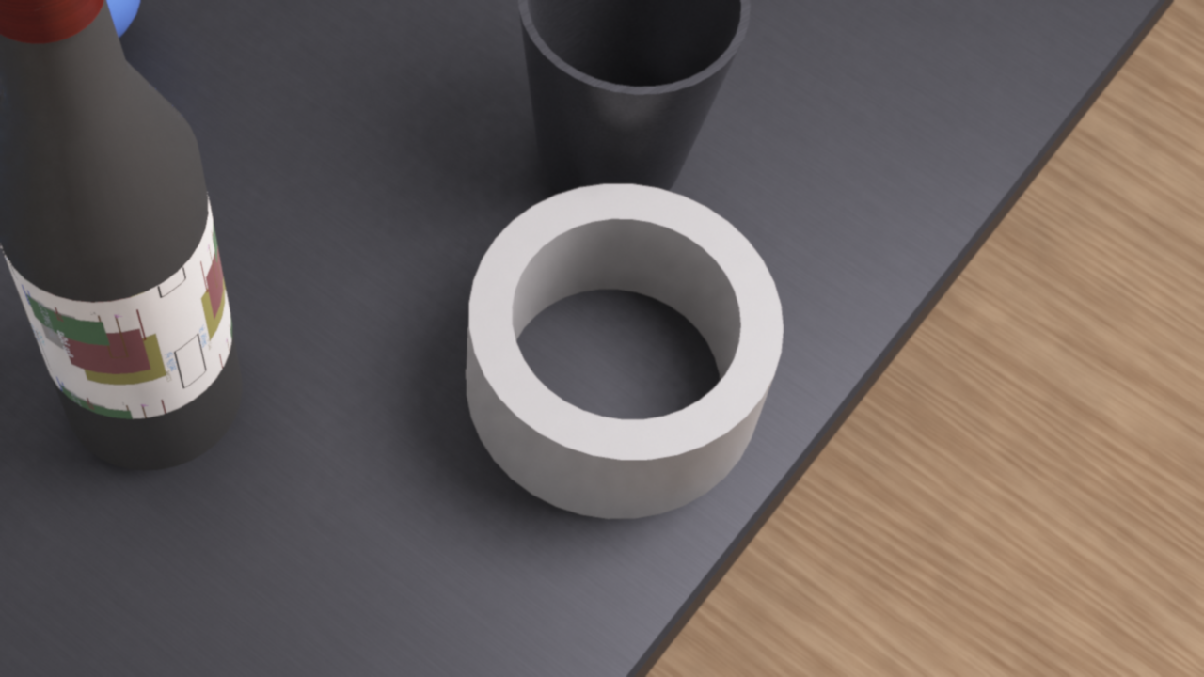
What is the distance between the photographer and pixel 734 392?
1.979 feet

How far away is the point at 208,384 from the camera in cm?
59.6

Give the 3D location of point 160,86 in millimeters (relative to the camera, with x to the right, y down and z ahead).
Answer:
(-166, -95, 699)

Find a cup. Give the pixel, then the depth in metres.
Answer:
(629, 53), 0.692 metres

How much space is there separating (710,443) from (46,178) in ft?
0.734

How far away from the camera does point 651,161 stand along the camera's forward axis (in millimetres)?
652

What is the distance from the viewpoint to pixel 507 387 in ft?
1.958

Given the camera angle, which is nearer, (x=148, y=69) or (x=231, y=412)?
(x=231, y=412)

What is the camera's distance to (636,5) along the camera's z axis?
672mm

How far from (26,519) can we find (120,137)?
182mm

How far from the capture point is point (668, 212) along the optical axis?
24.96 inches

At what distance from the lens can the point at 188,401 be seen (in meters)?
0.593

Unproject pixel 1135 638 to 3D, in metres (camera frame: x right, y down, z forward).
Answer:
(0.396, 0.223, 1.381)

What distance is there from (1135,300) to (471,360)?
1028 millimetres

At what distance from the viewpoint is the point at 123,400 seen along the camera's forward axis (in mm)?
578

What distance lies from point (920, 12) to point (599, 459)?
26.4cm

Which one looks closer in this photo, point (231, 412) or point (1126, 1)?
point (231, 412)

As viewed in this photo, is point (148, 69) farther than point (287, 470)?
Yes
